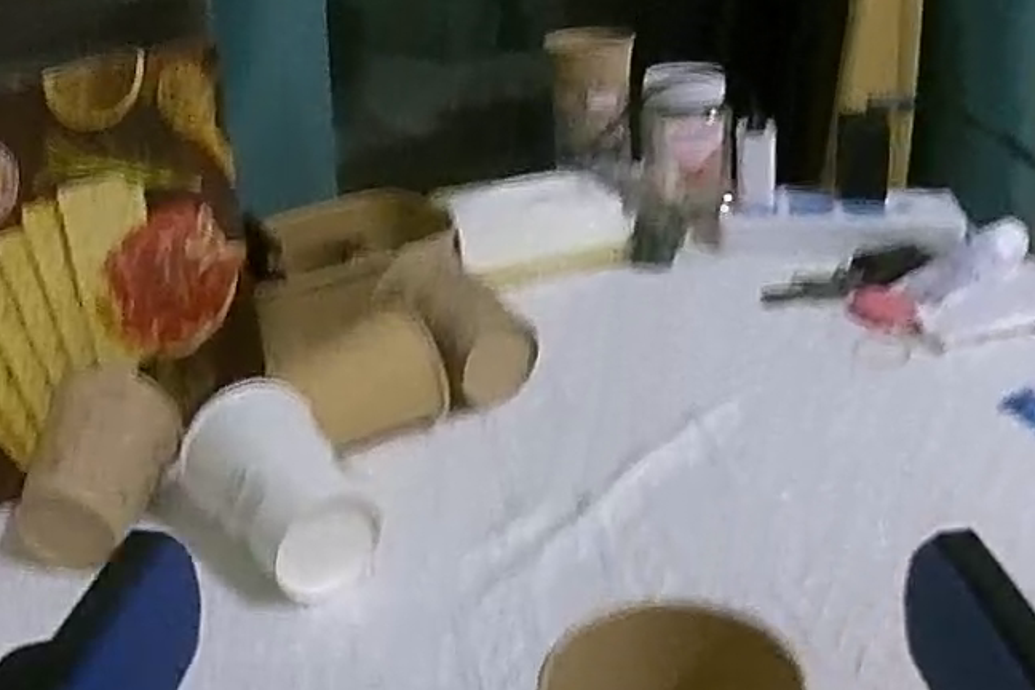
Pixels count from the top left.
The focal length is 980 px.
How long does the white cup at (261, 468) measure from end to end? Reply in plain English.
Roughly 10.3 cm.
